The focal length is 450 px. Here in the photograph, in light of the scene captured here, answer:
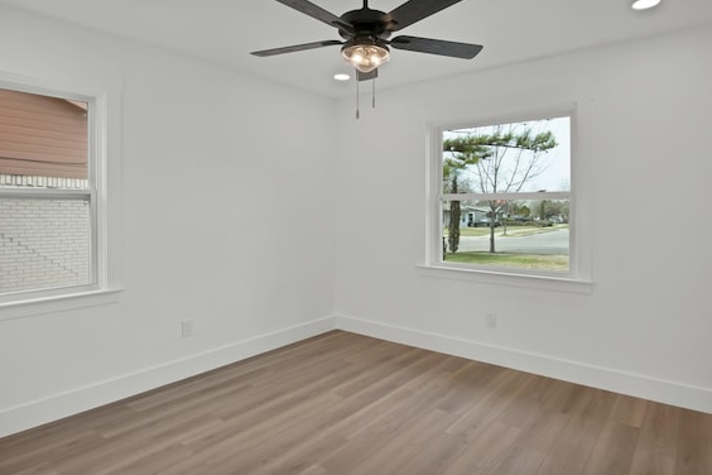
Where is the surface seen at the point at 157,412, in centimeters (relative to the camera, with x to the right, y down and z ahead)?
(-129, 114, 301)

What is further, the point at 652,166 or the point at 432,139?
the point at 432,139

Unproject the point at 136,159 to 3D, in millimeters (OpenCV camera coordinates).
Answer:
(-1571, -560, 3259)

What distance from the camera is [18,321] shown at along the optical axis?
2773mm

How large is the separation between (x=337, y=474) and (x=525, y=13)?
281cm

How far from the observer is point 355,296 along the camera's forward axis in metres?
4.82

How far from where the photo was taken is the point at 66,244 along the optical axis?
3048 millimetres

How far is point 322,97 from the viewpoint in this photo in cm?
468

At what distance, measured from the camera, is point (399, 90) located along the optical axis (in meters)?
4.35

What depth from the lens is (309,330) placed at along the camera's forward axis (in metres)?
4.65

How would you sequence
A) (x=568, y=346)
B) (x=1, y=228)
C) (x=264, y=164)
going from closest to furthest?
(x=1, y=228)
(x=568, y=346)
(x=264, y=164)

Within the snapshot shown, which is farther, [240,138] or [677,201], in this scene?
[240,138]

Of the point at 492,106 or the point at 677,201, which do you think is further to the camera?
the point at 492,106

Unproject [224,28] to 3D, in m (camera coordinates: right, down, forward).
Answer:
(-0.87, -1.38, 2.95)

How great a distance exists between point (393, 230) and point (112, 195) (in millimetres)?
2462

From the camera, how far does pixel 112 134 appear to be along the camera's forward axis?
123 inches

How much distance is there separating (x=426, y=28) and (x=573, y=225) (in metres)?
1.90

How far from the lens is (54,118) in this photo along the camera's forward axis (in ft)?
9.81

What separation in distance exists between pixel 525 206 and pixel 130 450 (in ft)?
10.8

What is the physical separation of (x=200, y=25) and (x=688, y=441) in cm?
390

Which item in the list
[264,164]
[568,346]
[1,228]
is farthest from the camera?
[264,164]

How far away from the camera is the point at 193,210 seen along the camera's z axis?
3.62 metres

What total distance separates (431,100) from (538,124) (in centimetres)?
99
